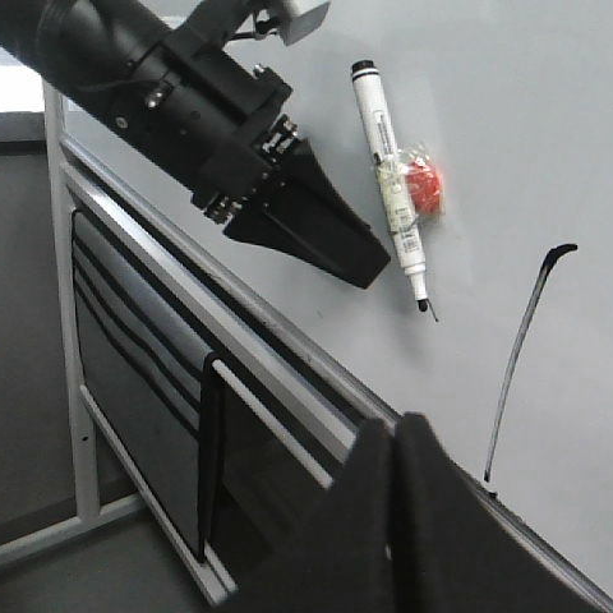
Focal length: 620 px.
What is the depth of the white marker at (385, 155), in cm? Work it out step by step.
Real size ≈ 13.5 cm
Edges: (362, 62), (425, 311)
Apparent size = sqrt((425 - 362)^2 + (311 - 62)^2) = 257 px
Depth = focal length * real size / apparent size = 620 * 13.5 / 257 = 32.6 cm
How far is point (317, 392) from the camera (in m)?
0.48
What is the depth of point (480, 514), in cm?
8.0
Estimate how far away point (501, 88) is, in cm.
29.0
